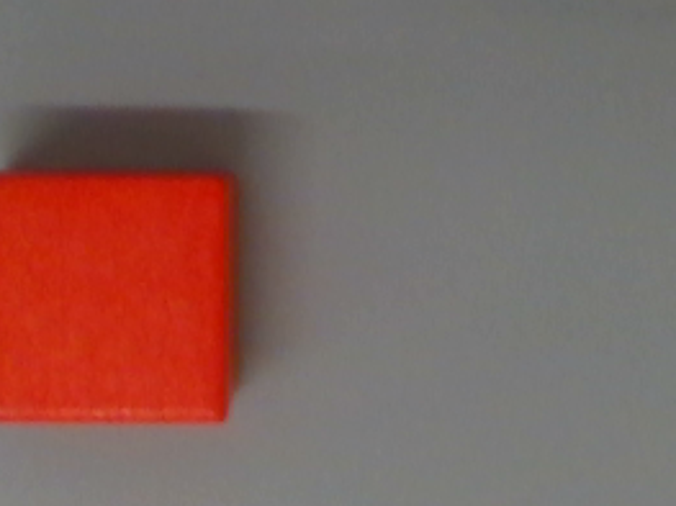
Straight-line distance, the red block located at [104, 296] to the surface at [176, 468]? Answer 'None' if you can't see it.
~4.3 centimeters
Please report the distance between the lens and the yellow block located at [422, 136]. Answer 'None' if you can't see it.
None
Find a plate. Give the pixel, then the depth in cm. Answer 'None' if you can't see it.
None
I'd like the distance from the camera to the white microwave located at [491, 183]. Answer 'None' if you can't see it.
None
